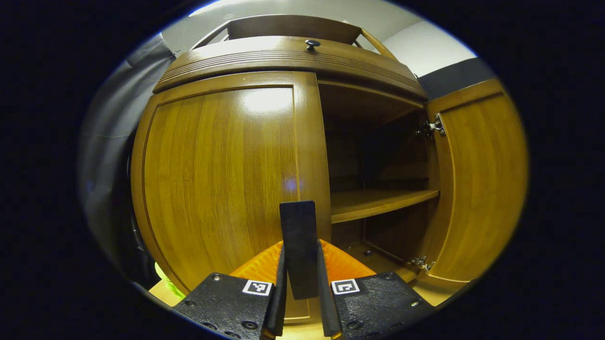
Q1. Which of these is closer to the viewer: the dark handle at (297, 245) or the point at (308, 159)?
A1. The dark handle at (297, 245)

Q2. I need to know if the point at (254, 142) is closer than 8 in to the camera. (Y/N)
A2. Y

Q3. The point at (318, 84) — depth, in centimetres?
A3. Roughly 18.8 cm

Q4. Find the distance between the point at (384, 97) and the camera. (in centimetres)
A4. Roughly 21.6 cm

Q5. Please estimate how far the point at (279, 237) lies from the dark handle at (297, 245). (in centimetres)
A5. Roughly 3.4 cm

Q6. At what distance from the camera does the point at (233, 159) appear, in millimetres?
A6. Roughly 140 mm

